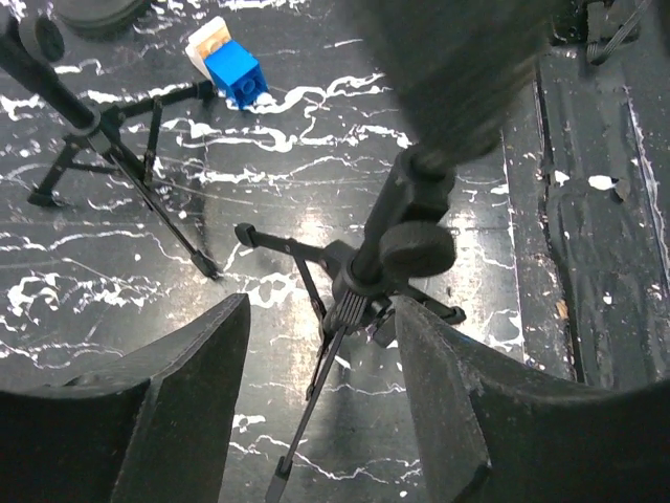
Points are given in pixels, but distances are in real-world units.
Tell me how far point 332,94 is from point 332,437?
0.27m

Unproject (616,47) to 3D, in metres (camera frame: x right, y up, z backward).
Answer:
(0.241, 0.173, -0.338)

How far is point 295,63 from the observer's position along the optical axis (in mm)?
370

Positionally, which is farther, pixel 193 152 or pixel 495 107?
pixel 193 152

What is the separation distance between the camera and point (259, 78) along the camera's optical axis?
35.2 centimetres

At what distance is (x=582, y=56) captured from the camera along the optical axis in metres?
0.34

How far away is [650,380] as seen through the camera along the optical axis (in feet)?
0.87

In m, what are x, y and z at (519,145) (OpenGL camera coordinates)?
(0.154, 0.088, -0.327)

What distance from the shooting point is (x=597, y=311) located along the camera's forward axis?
0.926 ft

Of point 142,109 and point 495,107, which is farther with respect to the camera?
point 142,109

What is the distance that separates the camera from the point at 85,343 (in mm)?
308

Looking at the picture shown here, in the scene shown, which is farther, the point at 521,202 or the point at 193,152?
the point at 193,152

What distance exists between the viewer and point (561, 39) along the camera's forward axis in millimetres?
348

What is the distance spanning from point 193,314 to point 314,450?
130 mm

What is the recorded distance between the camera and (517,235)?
0.31 metres

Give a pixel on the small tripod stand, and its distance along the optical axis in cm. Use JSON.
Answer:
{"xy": [351, 278], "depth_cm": 19.9}

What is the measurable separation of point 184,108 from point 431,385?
34.9 cm

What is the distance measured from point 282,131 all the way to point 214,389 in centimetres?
28.2
